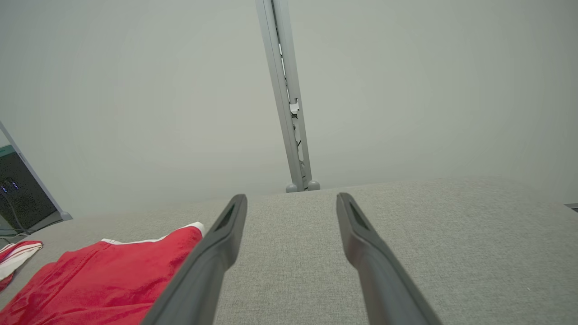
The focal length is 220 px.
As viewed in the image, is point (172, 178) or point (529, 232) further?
point (172, 178)

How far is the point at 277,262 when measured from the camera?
0.885 feet

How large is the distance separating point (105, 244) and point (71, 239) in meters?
0.245

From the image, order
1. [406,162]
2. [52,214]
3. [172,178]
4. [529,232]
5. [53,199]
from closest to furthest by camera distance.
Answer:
1. [529,232]
2. [406,162]
3. [172,178]
4. [53,199]
5. [52,214]

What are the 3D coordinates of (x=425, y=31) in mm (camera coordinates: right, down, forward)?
(328, -355, 519)

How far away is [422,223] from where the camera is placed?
0.293 meters

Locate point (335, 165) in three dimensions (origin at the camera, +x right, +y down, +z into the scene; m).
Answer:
(0.148, -0.044, 0.698)

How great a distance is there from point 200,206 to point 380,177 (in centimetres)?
53.0

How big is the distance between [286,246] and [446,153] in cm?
60.1

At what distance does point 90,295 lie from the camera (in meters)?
0.210

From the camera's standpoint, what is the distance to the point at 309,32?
549 mm

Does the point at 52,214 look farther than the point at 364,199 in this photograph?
Yes

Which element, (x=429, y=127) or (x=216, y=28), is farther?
(x=429, y=127)

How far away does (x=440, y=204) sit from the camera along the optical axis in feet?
1.065

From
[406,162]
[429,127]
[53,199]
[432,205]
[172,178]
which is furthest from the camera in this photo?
[53,199]

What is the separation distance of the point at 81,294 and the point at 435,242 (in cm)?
38.2

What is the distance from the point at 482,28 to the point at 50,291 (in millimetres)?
897

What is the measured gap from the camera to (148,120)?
688 millimetres

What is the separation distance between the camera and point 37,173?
81.8 cm

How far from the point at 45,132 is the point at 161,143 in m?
0.433

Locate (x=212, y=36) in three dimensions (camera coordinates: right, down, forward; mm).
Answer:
(-196, -371, 571)

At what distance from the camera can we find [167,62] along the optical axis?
0.609 metres

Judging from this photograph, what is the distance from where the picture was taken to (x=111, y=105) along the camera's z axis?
67.8cm
